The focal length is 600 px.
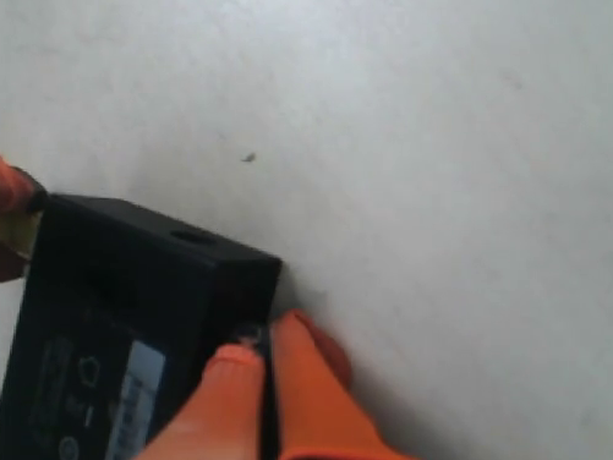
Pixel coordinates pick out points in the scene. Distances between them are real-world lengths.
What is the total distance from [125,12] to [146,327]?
0.089 meters

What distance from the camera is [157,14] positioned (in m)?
0.146

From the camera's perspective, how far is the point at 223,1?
135mm

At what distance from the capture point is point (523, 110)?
0.102 meters

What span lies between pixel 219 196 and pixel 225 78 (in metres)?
0.027

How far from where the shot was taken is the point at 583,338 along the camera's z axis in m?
0.097

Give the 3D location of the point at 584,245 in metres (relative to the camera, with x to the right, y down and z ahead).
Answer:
(0.043, 0.002, 0.097)

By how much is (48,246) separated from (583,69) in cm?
10.2

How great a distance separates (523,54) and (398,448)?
2.83 inches

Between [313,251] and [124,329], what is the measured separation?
0.039 metres

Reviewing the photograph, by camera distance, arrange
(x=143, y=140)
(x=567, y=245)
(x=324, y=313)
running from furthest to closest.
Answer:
1. (x=143, y=140)
2. (x=324, y=313)
3. (x=567, y=245)

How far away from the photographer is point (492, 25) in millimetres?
105

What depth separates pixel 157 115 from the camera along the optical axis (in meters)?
0.145

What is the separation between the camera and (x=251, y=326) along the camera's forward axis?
111 mm

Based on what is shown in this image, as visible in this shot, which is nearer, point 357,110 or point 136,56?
point 357,110

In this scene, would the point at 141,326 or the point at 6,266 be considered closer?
the point at 141,326

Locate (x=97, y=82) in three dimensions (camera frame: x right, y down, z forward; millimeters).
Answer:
(-56, -39, 157)

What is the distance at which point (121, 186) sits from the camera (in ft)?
0.493

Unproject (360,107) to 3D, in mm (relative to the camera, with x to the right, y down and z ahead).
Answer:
(10, -24, 117)

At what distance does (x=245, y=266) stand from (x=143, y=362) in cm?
2.4

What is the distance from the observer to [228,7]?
0.441 feet

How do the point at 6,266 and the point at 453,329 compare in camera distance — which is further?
the point at 6,266

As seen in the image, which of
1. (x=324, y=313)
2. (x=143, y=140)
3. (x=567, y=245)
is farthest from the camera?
(x=143, y=140)
